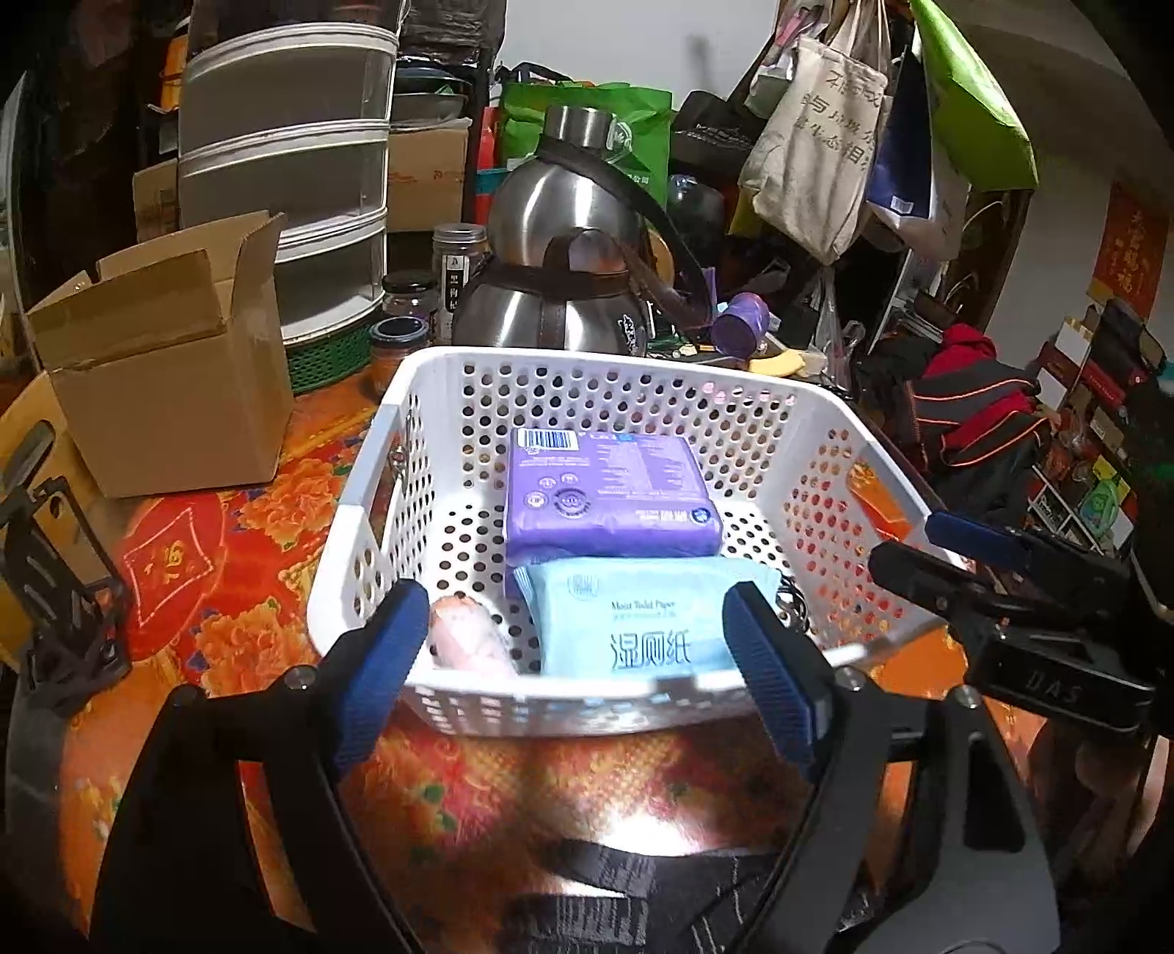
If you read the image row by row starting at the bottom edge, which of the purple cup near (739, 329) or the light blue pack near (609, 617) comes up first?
the light blue pack
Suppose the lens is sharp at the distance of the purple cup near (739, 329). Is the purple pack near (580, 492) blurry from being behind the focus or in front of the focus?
in front of the focus
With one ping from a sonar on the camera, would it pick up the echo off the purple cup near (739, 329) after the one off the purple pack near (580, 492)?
yes
